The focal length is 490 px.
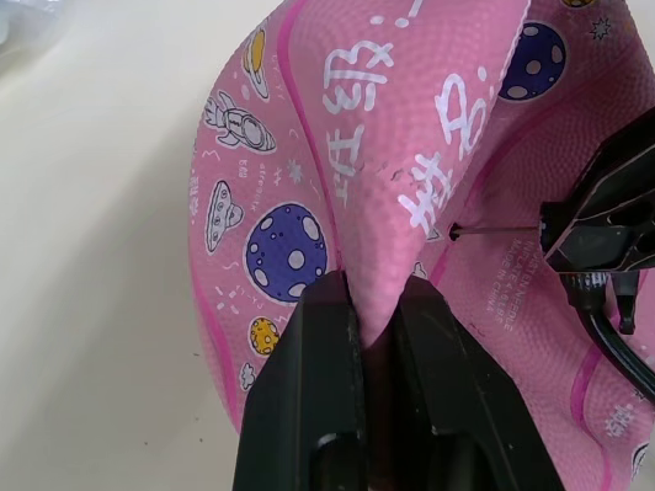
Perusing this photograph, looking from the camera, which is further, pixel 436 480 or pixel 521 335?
pixel 521 335

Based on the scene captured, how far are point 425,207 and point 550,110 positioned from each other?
103 mm

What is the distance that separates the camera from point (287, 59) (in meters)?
0.100

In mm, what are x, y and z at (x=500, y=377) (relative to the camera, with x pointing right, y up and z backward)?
(23, -18, -66)

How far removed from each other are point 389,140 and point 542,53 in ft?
0.321

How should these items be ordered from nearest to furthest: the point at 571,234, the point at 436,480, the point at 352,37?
the point at 436,480 → the point at 352,37 → the point at 571,234

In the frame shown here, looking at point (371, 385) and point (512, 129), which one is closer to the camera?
point (371, 385)

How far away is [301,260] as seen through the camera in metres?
0.124

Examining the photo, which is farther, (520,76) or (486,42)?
(520,76)

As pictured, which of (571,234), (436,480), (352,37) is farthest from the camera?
(571,234)

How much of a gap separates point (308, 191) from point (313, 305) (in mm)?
53

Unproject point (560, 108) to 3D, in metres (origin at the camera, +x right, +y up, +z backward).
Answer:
(0.072, 0.042, -0.150)

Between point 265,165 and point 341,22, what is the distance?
0.050 meters

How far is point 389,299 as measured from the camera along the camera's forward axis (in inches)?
2.85

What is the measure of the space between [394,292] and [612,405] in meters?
0.102

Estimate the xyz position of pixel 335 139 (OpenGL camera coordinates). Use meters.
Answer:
(0.001, 0.018, -0.081)

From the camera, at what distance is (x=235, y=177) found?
0.137 metres

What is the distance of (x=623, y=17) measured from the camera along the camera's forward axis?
0.453ft

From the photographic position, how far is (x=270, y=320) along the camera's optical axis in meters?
0.129

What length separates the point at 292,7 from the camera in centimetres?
10.1

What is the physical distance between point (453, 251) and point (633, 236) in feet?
0.172

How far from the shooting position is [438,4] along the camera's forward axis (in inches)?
3.30

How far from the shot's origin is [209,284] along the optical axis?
0.465 feet
